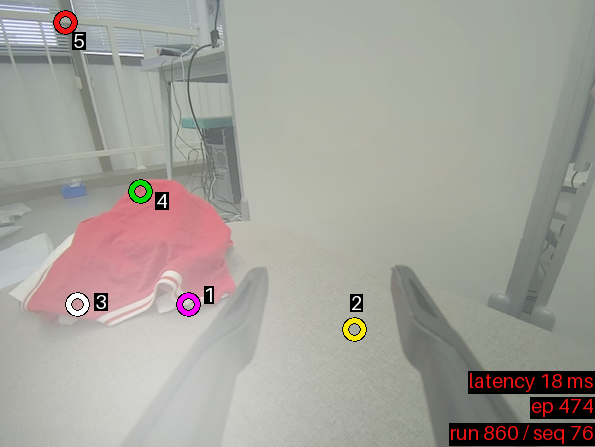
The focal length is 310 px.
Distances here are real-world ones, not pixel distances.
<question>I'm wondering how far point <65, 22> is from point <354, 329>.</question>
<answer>248.3 cm</answer>
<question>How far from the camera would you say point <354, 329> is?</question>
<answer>27.8 cm</answer>
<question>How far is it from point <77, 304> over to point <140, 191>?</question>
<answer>15.2 cm</answer>
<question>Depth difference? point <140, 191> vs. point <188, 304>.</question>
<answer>9.0 cm</answer>
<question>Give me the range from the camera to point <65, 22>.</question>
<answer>190.8 cm</answer>
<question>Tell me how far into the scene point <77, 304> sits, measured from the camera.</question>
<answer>30.0 cm</answer>
